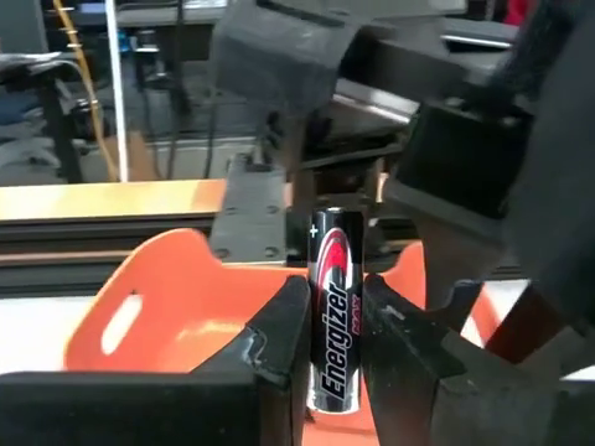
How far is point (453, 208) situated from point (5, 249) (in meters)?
0.314

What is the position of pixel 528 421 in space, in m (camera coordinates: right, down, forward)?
(0.021, 0.018, 0.037)

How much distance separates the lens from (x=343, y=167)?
0.229m

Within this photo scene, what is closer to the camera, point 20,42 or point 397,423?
point 397,423

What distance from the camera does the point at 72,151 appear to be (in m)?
1.731

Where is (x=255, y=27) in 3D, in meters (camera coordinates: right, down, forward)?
(-0.009, -0.044, 0.090)

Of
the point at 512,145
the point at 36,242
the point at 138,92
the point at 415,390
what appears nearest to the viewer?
the point at 415,390

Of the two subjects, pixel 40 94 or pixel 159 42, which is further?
pixel 40 94

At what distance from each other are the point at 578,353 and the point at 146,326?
178mm

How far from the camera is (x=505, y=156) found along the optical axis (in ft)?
0.284

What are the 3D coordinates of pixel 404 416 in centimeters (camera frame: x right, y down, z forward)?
(1.8, 3.3, 6.7)

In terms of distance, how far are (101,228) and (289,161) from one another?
6.62 inches

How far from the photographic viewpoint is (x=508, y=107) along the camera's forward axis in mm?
88

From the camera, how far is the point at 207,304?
0.223 m

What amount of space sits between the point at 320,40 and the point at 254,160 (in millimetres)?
300

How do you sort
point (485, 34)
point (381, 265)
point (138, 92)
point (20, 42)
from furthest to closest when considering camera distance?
1. point (20, 42)
2. point (485, 34)
3. point (138, 92)
4. point (381, 265)

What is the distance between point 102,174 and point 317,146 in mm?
2310

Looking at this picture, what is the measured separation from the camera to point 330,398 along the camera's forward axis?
0.300ft

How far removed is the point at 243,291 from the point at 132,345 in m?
0.063

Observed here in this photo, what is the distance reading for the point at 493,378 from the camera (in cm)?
5.7

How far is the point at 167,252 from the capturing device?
210 millimetres

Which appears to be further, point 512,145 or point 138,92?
point 138,92

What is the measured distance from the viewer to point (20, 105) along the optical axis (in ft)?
7.280
